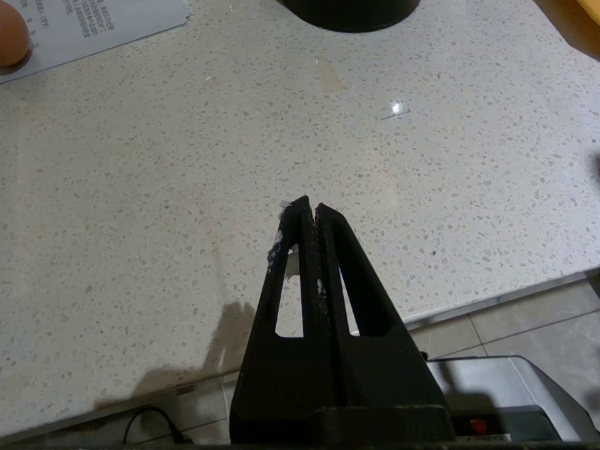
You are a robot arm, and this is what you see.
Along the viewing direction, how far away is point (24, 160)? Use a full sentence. The z-distance from the camera to point (24, 160) is 12.1 inches.
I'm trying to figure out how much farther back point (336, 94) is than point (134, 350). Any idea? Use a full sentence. How much farther point (336, 94) is than point (134, 350) from the camera: 3.4 inches.
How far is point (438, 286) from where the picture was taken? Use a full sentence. Seen from the camera, point (438, 286) lies at a depth of 10.5 inches.
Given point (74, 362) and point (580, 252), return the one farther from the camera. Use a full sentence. When point (74, 362) and point (580, 252) are compared by camera distance, the farther is point (580, 252).
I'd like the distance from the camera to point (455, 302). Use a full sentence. The distance between the lens and point (455, 302) is 10.3 inches.
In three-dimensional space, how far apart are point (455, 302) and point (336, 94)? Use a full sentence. The segment joining point (455, 302) and point (336, 94) has a length of 7.2 inches.
